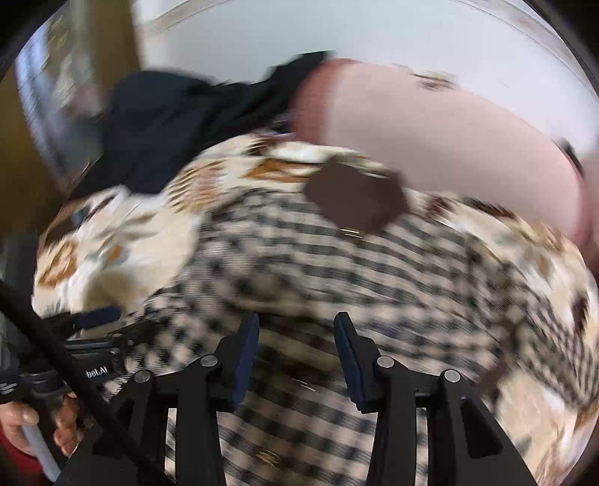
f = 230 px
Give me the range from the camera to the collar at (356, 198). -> Roughly 31.5 centimeters.
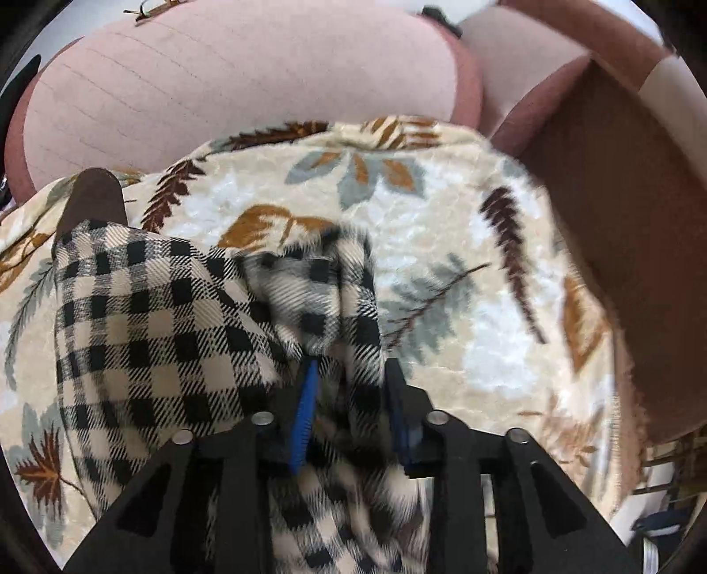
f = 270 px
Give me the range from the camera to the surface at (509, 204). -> Roughly 31.4 centimeters.
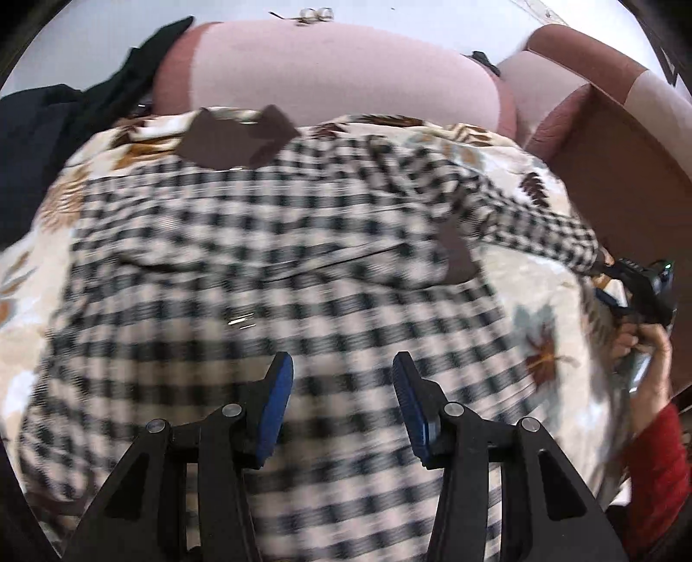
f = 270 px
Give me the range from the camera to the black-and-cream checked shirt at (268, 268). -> Roughly 20.2 centimeters.
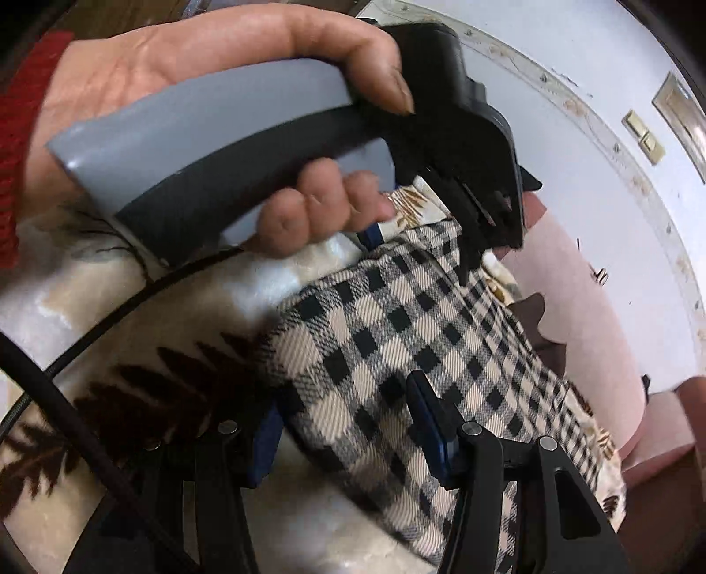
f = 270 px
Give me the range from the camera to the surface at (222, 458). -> Roughly 6.2 centimeters.
